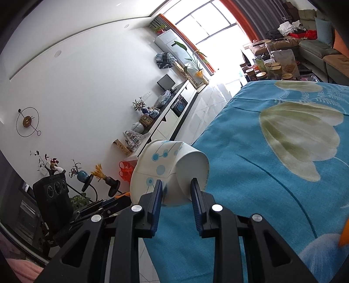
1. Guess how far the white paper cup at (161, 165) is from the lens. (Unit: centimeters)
I'd estimate 13.5 cm.
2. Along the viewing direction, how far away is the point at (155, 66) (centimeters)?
It's roughly 251.2 cm from the lens.
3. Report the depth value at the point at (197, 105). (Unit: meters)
2.453 m.
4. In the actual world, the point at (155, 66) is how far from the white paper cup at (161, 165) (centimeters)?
About 306.8 cm.
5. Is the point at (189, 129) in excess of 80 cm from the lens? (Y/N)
Y
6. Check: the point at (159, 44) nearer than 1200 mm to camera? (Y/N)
N
